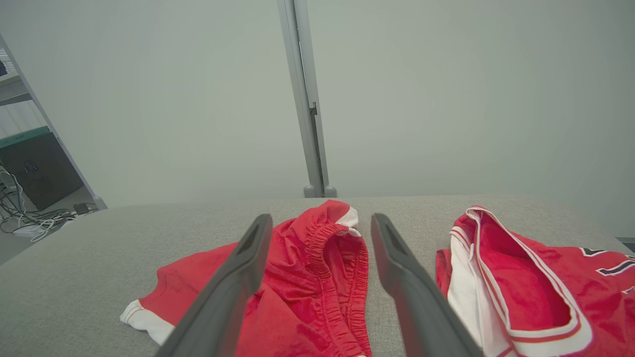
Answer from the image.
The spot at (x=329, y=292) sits 256 mm from the camera.
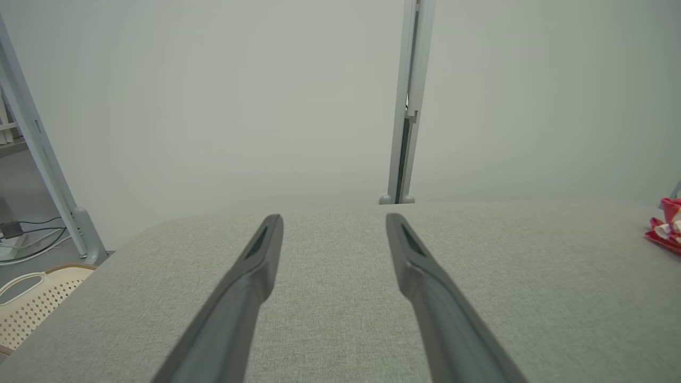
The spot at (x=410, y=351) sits 234 mm from the camera.
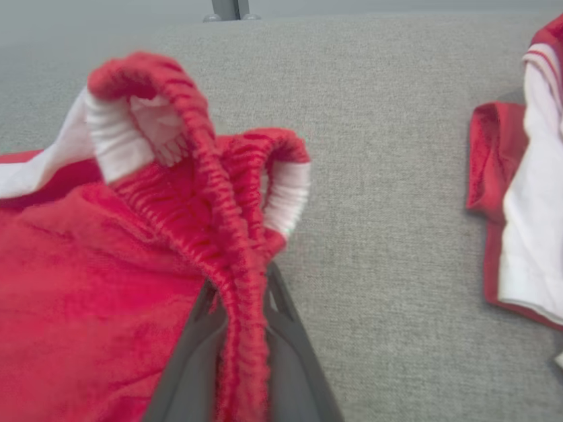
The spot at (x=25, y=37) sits 667 mm from the camera.
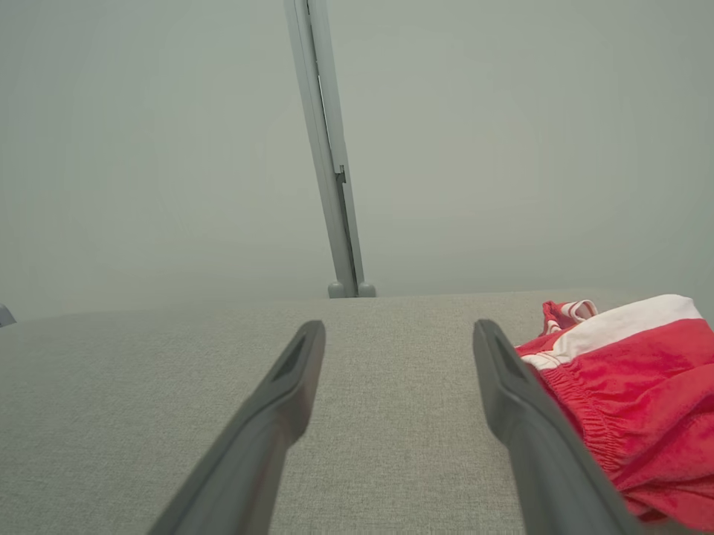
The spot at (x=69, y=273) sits 999 mm from the camera.
